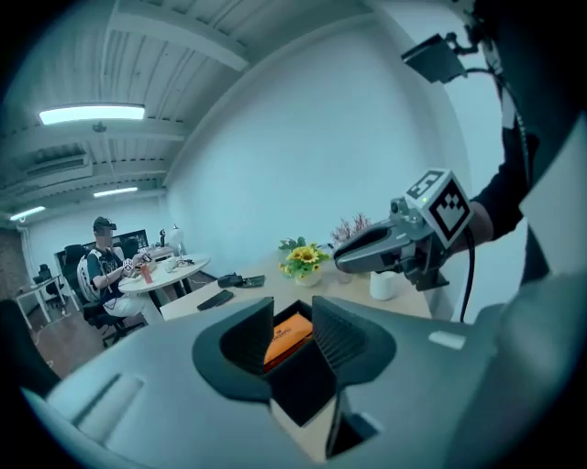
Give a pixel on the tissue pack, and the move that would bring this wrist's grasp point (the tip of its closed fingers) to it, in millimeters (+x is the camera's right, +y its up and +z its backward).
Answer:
(286, 337), offset (-20, -180, -152)

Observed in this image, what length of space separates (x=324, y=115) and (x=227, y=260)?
7.144ft

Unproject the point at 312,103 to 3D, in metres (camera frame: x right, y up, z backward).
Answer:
(0.160, 1.023, -0.860)

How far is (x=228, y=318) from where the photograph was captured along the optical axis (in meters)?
0.06

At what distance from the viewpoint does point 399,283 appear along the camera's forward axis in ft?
1.55

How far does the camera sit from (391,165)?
725mm

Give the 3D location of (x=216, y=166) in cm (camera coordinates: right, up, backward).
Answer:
(-103.2, 90.8, -165.9)

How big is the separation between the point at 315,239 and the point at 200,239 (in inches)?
95.15

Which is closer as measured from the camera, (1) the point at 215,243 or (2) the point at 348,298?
(2) the point at 348,298

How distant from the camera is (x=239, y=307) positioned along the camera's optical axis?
0.244ft

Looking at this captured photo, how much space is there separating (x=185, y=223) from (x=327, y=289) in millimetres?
3482

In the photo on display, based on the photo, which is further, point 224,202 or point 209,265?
point 209,265

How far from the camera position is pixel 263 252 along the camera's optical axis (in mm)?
1515

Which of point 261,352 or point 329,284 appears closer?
point 261,352

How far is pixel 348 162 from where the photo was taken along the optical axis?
0.87m

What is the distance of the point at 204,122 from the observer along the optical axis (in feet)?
5.19

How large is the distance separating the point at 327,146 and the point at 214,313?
3.695 feet

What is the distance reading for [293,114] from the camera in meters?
0.97
